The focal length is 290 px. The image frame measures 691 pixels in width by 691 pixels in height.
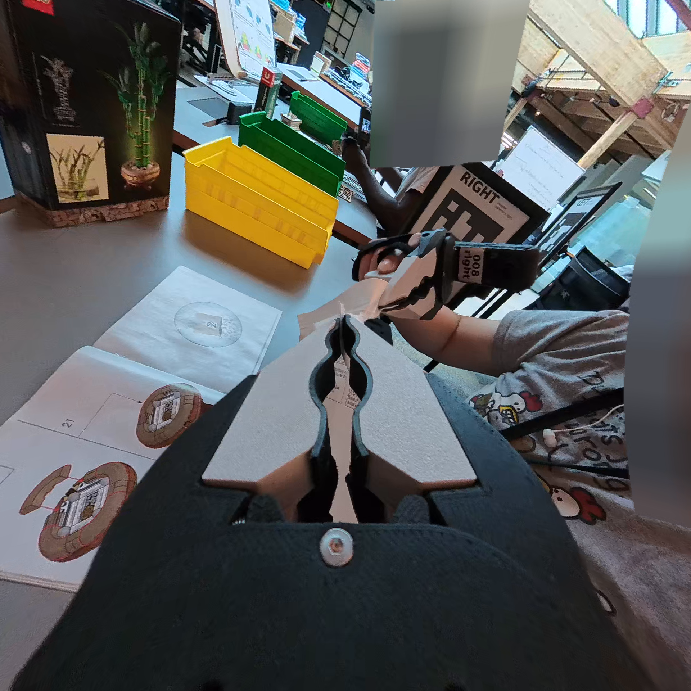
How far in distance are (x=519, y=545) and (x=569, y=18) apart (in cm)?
761.3

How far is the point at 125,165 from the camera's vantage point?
42.6cm

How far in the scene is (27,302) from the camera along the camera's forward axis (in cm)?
31.9

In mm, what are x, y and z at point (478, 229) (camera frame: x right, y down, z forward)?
(306, -268, 670)

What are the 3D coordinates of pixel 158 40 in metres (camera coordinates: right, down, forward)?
(-0.240, -0.392, 0.373)

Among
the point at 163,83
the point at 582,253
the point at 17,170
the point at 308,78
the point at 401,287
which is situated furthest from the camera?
the point at 308,78

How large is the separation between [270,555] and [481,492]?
0.145ft

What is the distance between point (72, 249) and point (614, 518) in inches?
27.41

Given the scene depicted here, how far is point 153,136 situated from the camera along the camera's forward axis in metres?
0.439

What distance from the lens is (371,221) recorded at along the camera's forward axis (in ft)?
3.310

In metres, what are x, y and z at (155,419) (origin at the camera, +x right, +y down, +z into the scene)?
(-0.198, 0.077, 0.301)

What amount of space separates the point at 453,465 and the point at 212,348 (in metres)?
0.386

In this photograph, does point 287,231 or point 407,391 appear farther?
point 287,231

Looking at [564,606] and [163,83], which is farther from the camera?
[163,83]

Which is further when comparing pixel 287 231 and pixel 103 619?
pixel 287 231

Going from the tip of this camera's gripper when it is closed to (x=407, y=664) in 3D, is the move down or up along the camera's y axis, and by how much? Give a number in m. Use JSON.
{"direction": "down", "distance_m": 0.057}

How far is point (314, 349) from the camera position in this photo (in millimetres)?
108

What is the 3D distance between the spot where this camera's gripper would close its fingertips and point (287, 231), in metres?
0.488

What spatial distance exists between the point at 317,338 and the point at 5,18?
1.464 ft

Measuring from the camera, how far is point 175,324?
390 millimetres

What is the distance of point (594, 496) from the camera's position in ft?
0.957

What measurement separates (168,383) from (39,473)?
0.398 feet

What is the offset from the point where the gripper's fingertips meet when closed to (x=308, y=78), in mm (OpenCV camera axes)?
(-252, -1797, 1812)

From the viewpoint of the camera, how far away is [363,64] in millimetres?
4494

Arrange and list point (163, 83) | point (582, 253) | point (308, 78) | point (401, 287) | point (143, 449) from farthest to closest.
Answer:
point (308, 78)
point (582, 253)
point (163, 83)
point (143, 449)
point (401, 287)

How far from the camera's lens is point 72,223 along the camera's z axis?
16.27 inches

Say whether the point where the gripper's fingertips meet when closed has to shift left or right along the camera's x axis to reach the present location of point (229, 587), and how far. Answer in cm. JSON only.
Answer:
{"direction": "left", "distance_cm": 1.8}
